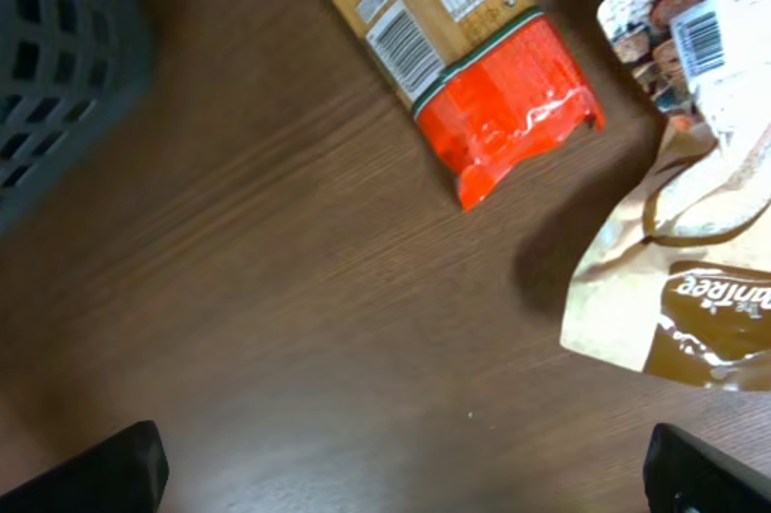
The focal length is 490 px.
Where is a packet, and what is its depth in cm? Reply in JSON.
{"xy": [729, 290], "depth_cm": 23.9}
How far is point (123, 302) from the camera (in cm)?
38.1
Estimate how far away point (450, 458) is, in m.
0.33
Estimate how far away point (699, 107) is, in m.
0.22
